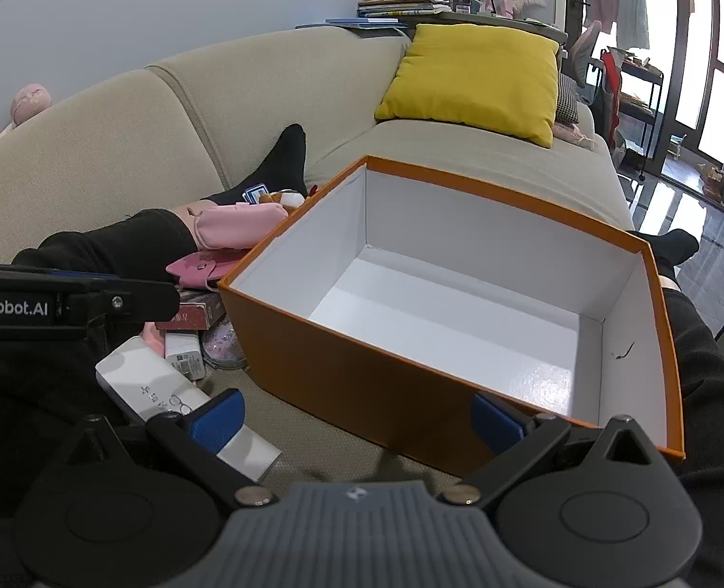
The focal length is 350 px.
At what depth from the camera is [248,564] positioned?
0.126 ft

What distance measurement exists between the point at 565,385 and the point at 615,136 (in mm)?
1183

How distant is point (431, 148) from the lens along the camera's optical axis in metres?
0.59

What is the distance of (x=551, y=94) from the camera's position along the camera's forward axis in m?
0.64

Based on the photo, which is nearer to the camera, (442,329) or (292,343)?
(292,343)

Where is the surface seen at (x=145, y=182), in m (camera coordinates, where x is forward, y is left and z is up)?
(0.367, 0.269, 0.144)

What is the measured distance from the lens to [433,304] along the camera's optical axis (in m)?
0.32

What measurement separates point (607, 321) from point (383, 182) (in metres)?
0.26

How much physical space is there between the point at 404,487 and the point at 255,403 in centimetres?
20.9

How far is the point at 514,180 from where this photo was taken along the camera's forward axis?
0.49 meters

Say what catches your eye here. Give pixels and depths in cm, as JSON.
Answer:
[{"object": "white charger", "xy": [185, 355], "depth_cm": 24.7}]

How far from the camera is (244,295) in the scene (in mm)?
182

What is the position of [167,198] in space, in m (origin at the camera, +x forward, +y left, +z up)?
(0.395, 0.249, 0.126)

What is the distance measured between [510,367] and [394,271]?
14.9 cm

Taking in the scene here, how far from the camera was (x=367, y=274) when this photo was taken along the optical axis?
351mm

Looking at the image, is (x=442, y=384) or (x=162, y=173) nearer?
(x=442, y=384)

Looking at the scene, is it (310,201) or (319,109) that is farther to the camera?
(319,109)

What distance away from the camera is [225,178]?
0.48 metres
